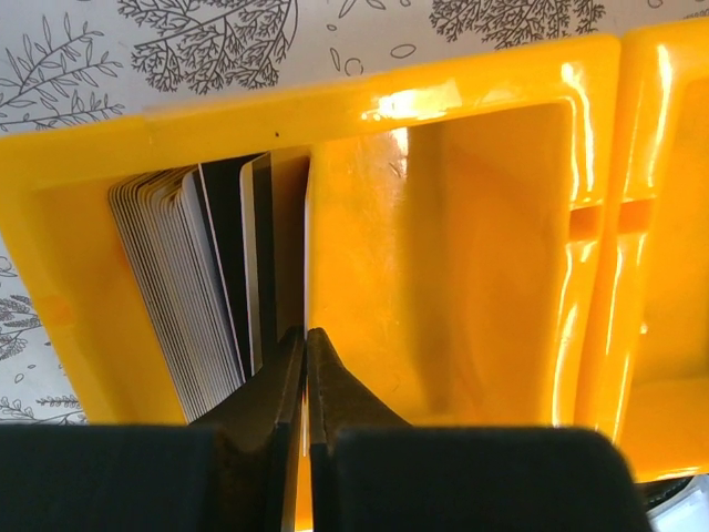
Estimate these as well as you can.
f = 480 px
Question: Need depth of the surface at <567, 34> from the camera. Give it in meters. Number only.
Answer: 0.161

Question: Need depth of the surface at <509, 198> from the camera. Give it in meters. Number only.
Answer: 0.125

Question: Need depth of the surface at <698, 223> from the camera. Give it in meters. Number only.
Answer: 0.195

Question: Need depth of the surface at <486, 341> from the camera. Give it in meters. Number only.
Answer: 0.162

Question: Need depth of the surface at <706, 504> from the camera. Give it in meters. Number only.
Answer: 0.252

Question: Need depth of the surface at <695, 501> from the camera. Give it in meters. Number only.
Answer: 0.250

